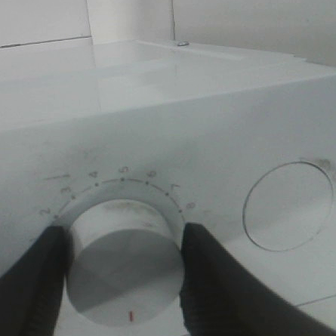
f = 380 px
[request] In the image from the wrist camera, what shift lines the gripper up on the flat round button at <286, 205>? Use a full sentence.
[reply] The gripper is lined up with the flat round button at <286, 205> once it moves 6.0 centimetres to the right and 0.8 centimetres up.
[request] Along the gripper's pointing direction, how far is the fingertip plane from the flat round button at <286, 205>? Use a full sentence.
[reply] Projected onto the approach axis, the distance from the fingertips to the flat round button at <286, 205> comes to 1.8 centimetres.
